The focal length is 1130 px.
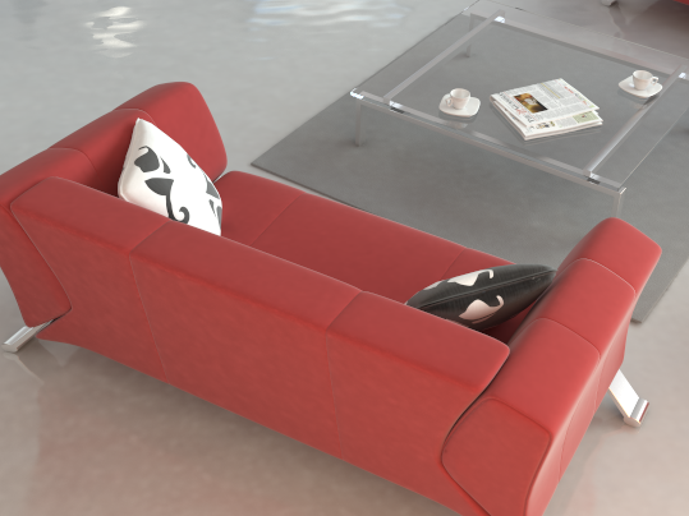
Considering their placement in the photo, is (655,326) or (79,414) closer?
(79,414)

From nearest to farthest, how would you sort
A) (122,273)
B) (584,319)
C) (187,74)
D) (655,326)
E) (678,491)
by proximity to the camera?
(584,319) < (122,273) < (678,491) < (655,326) < (187,74)

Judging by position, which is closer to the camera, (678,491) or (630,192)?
(678,491)

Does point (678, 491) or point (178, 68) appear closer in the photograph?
point (678, 491)

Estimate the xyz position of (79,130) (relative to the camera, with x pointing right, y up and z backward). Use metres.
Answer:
(-0.82, 0.40, -3.53)

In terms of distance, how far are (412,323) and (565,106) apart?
1938 millimetres

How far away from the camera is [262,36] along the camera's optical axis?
5.52m

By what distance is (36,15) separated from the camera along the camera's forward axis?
18.5ft

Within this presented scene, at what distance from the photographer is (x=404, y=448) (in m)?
2.94

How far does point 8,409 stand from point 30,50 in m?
2.37

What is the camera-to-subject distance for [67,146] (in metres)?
3.42

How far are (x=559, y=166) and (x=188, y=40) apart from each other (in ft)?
7.09

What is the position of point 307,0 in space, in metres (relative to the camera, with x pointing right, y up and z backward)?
(-0.19, 1.34, -5.84)

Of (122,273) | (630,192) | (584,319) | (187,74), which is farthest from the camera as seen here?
(187,74)

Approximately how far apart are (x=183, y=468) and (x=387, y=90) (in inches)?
73.8

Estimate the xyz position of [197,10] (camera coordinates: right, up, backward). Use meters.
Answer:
(-0.74, 1.25, -5.72)

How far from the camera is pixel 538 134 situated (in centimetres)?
428

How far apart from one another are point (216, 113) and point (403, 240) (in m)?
1.65

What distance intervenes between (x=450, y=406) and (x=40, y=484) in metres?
1.31

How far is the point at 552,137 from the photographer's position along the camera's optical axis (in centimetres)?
429

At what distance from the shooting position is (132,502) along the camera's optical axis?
3256 mm

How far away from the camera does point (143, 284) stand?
303cm

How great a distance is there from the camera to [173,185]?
338cm
